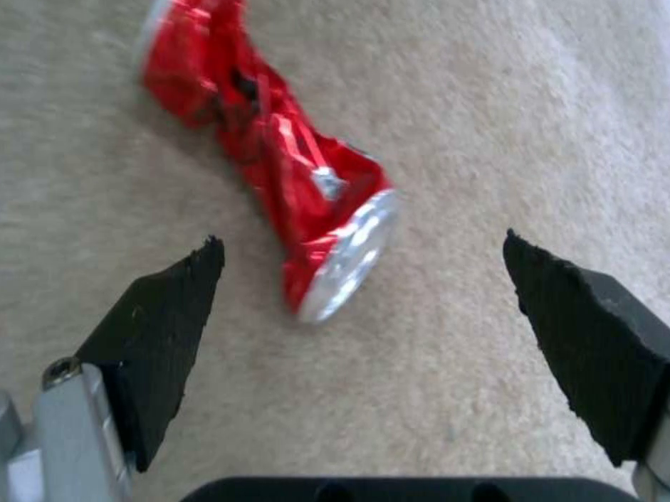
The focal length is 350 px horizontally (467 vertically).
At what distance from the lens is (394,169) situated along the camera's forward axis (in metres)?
0.21

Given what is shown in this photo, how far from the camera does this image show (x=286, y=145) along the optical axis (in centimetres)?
13.3

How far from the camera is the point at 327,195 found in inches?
5.42

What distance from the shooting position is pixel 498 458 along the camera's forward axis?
0.655 ft

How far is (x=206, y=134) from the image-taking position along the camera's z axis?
15.7cm

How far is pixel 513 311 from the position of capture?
231 mm
